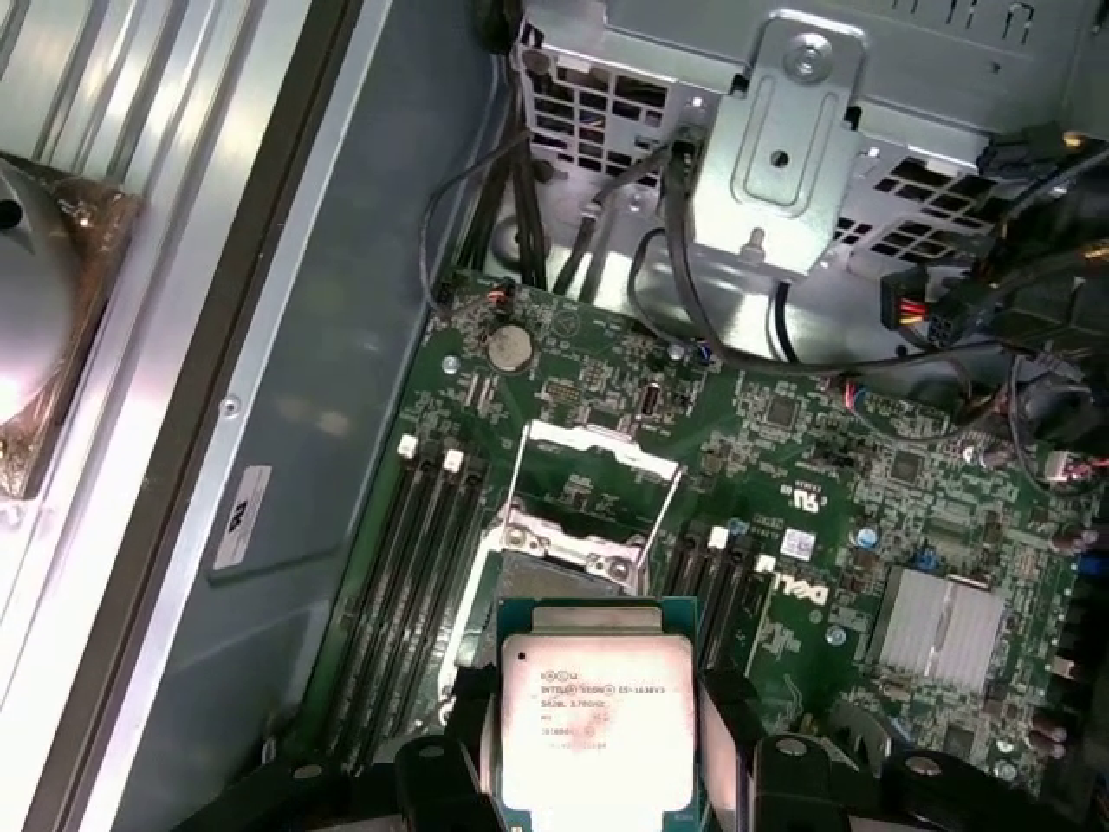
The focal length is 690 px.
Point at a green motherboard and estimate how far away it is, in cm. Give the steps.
Location: (794, 524)
Edge pixels: (368, 504), (1036, 708)
Span in the image = √((1036 - 368)² + (708 - 504)²) = 698 px
Actual span ≈ 30.0 cm
Depth = focal length · actual span / span in the image = 690 · 30.0 / 698 = 29.7 cm
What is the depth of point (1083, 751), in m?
0.278
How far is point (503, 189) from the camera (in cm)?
32.9
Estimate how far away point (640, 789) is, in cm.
14.5
